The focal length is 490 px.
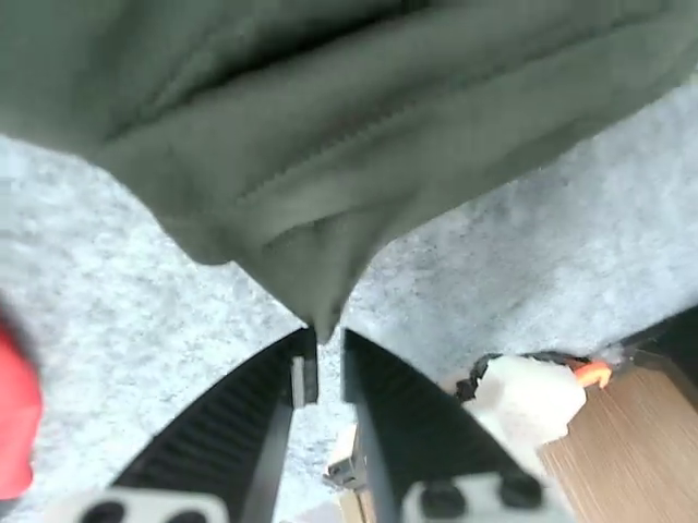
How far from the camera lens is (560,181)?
14.3cm

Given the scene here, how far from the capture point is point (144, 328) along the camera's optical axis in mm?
144

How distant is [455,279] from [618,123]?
69mm

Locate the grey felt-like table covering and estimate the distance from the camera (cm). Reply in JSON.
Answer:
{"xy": [545, 218], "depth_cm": 15.7}

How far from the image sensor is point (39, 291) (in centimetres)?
12.5

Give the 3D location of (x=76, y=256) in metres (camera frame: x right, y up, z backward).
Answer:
(-0.063, 0.001, -0.119)

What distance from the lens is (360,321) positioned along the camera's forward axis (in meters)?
0.178

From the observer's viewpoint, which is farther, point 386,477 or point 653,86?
point 653,86

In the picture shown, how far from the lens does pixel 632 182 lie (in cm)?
15.3

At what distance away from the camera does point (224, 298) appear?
0.144 meters

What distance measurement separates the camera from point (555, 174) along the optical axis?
141mm

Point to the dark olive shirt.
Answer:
[327, 163]

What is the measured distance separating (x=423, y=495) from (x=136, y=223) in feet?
0.270

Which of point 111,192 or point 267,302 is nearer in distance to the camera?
point 111,192

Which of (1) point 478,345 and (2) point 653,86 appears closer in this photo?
(2) point 653,86

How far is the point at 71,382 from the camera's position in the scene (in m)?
0.154

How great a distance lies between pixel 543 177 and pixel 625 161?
0.026m

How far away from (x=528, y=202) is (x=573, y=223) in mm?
27

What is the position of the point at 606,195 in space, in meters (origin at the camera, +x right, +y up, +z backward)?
(0.083, 0.020, -0.156)
